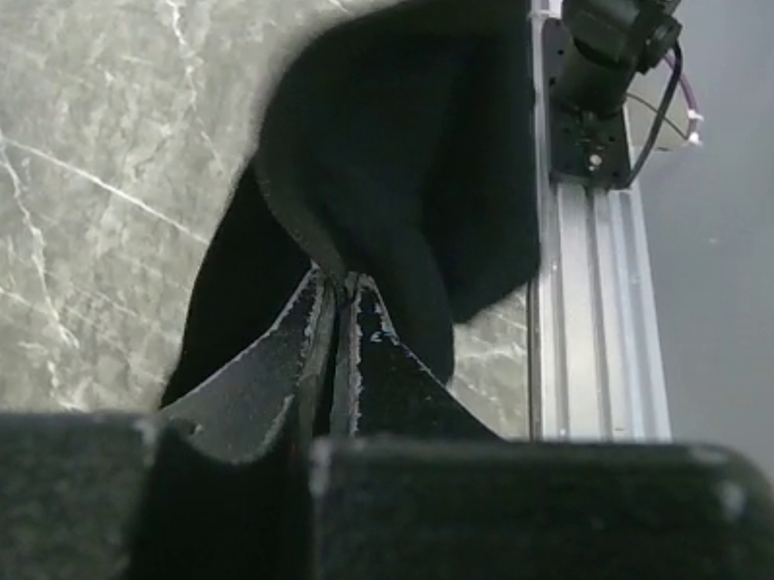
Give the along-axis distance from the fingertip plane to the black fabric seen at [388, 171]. That'd be 24 millimeters.
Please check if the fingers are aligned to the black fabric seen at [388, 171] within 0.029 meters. Yes
